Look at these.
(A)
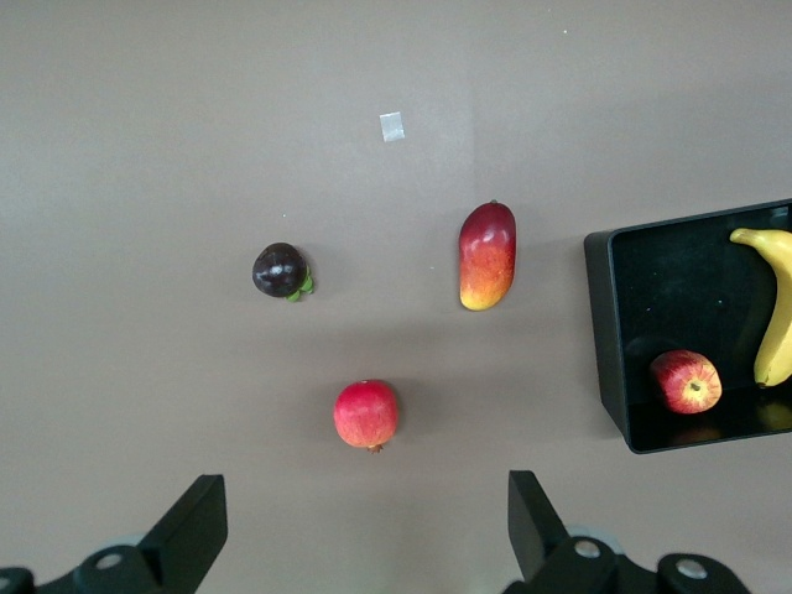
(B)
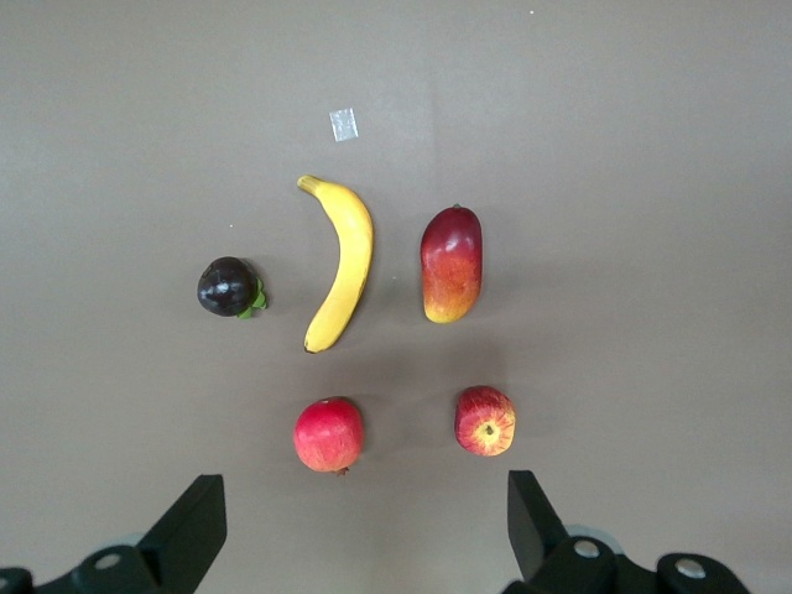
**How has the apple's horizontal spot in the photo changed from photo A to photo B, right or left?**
left

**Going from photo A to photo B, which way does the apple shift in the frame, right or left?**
left

